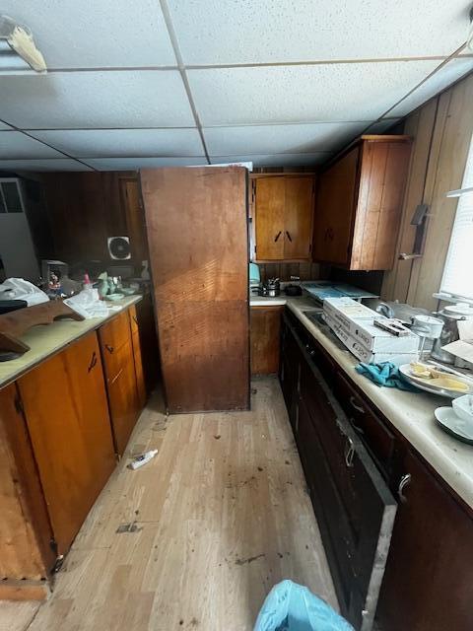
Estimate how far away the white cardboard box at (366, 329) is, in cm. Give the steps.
Edges: (323, 301), (417, 352)
Real size: about 43.1 cm
Size in the image = sqrt((417 - 323)^2 + (352 - 301)^2) = 107 px
Focal length: about 250 px
Distance = focal length * real size / size in the image = 250 * 43.1 / 107 = 100.7 cm
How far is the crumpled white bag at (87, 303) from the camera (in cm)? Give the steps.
Edges: (68, 306), (97, 290)
Real size: about 20.5 cm
Size in the image = sqrt((97 - 68)^2 + (306 - 290)^2) = 33 px
Distance = focal length * real size / size in the image = 250 * 20.5 / 33 = 155.3 cm
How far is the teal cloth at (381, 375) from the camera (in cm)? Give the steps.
Edges: (355, 367), (415, 390)
Real size: about 22.8 cm
Size in the image = sqrt((415 - 355)^2 + (390 - 367)^2) = 64 px
Distance = focal length * real size / size in the image = 250 * 22.8 / 64 = 89.1 cm
